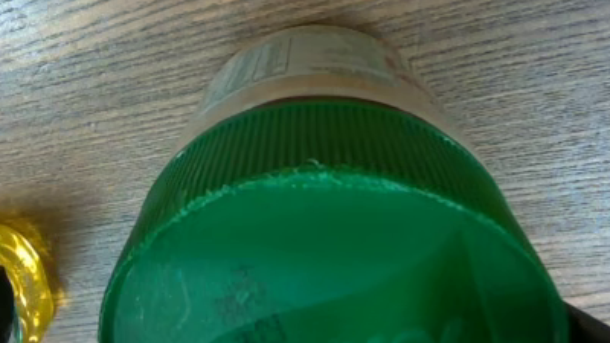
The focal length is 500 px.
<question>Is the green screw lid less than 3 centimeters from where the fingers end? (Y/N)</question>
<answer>N</answer>
